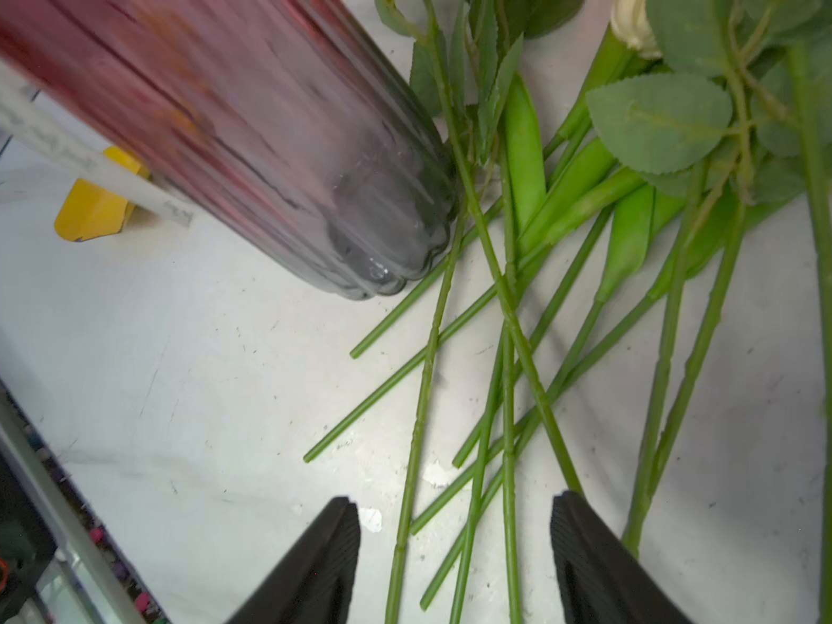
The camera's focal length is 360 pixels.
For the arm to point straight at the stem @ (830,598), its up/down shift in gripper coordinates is 7.0 centimeters down.
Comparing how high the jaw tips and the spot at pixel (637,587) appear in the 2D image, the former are higher.
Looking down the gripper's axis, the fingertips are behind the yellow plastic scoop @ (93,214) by 19.8 centimeters.
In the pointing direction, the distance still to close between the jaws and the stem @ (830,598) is 1.7 centimeters.
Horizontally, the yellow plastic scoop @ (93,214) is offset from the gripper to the left.
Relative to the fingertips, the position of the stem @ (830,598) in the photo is lower.
